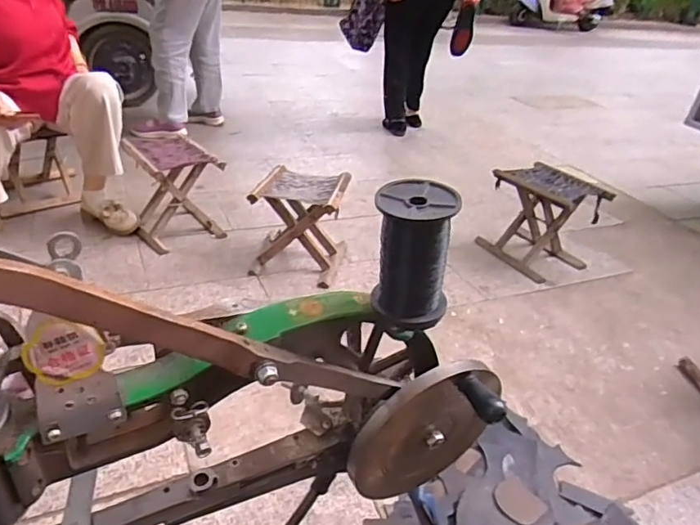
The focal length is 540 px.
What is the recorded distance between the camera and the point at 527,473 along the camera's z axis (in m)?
1.015

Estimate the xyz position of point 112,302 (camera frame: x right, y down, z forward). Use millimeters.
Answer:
(-126, 21, 282)

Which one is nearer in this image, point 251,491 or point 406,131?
point 251,491

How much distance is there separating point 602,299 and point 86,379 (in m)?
1.531

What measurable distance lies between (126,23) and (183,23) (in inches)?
18.49

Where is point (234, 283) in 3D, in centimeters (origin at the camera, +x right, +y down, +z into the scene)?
(-32.1, 5.8, 148.7)

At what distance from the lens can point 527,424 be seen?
1.153m

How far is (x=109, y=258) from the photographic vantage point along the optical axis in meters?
1.538

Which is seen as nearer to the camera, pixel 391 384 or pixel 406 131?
pixel 391 384

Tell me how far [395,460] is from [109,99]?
1357 millimetres

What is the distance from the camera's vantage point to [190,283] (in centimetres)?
147.2

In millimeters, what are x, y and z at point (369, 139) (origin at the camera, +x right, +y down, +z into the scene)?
(92, -599, 2637)

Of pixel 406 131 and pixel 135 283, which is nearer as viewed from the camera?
pixel 135 283

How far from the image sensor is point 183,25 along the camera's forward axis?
7.115ft

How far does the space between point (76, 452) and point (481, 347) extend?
1.097m

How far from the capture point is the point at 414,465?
0.526m

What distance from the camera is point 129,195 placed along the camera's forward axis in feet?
6.044

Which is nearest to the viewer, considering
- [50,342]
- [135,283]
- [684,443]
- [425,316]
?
[50,342]

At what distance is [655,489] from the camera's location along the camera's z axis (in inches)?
41.73

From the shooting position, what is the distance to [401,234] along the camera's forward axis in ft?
1.250

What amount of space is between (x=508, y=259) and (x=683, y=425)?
25.85 inches

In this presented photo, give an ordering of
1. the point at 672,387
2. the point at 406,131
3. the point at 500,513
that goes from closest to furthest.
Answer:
the point at 500,513
the point at 672,387
the point at 406,131

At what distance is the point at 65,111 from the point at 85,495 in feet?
4.553
